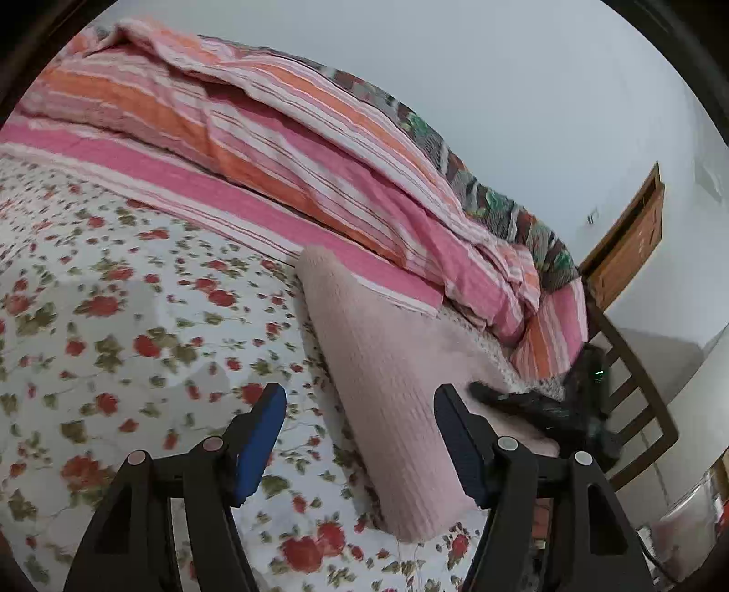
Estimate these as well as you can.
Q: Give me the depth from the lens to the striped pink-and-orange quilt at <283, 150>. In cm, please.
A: Estimated at 30.6 cm.
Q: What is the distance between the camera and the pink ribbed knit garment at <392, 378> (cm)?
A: It's about 18.9 cm away.
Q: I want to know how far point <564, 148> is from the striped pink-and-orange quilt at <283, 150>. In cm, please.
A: The distance is about 102.3 cm.
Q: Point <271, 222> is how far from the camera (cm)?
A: Close to 33.1 cm.
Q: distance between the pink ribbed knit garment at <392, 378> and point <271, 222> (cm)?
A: Around 25.5 cm.
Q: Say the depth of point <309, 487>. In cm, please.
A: I'd estimate 14.0 cm.
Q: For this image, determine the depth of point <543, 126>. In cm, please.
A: Estimated at 61.6 cm.
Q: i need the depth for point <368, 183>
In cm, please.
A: Roughly 36.7 cm from the viewpoint.
